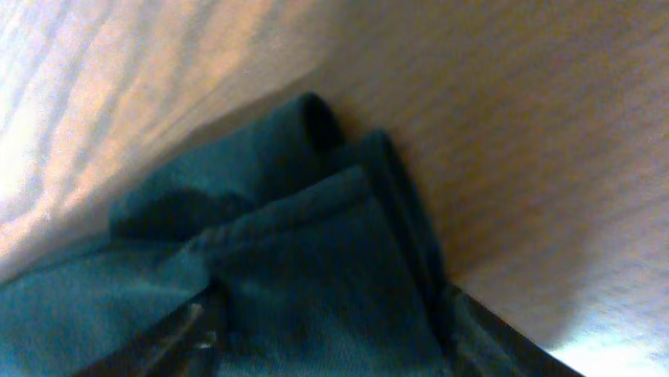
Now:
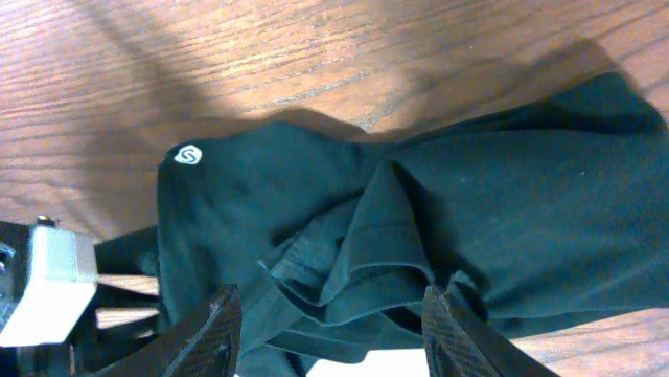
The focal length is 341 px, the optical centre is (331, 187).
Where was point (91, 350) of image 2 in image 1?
moved
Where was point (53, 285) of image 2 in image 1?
out of view
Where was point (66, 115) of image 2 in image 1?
out of view
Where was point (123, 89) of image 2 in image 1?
out of view
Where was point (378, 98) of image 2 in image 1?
[29, 142]
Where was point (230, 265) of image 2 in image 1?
out of view
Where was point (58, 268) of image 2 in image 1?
out of view
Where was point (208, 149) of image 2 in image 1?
out of view
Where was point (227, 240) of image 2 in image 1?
out of view
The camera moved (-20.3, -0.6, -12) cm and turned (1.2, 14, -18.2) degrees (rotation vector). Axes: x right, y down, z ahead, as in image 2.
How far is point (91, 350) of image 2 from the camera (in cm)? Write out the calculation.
Match in image 1: it moved, so can't triangulate
Estimated depth: about 18.9 cm
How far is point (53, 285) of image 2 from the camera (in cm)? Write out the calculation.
Match in image 1: out of view, so can't triangulate
Estimated depth: about 15.3 cm
